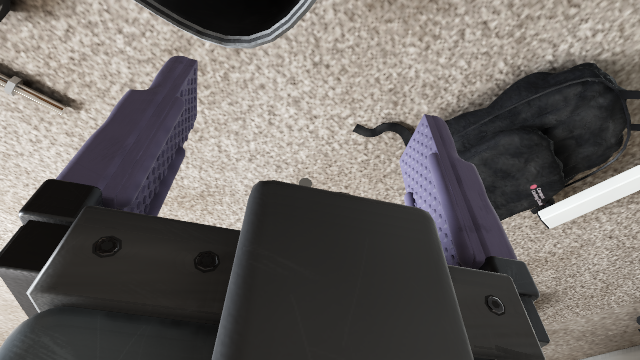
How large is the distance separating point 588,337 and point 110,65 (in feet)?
7.070

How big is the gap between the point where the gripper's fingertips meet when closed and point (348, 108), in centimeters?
69.6

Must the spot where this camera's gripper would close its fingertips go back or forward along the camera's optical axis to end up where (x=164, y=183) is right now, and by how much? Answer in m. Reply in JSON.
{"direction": "back", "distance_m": 0.036}

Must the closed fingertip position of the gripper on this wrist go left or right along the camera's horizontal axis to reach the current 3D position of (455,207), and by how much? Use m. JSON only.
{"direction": "right", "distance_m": 0.048}

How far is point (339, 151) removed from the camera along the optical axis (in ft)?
3.028

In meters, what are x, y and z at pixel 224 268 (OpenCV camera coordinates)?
(-0.018, 0.017, 0.067)

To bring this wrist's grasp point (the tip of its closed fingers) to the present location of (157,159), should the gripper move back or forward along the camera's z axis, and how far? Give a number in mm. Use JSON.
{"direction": "back", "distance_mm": 44}

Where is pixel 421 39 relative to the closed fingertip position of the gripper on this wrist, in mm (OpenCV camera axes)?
(210, -256, 565)

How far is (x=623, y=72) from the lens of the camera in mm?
762

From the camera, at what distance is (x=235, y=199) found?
105.4 cm

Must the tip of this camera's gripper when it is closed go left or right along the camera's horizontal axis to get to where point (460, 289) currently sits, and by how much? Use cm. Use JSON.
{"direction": "right", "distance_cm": 3.5}

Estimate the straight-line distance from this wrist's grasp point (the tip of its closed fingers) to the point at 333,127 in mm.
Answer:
724

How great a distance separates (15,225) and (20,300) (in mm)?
1427

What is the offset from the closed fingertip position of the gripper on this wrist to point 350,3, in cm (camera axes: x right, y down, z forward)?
(6.3, -30.7, 52.1)

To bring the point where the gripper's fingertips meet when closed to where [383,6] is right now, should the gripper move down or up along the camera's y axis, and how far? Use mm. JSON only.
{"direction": "up", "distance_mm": 303}

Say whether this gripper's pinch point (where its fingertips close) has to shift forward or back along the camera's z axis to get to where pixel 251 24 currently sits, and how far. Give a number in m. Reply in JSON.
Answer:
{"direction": "forward", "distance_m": 0.318}

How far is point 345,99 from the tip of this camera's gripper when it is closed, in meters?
0.684

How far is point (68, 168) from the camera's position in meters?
0.087

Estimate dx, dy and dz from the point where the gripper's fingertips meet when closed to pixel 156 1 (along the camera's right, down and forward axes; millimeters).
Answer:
(-180, -173, 246)

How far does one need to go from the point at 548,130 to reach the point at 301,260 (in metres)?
0.846
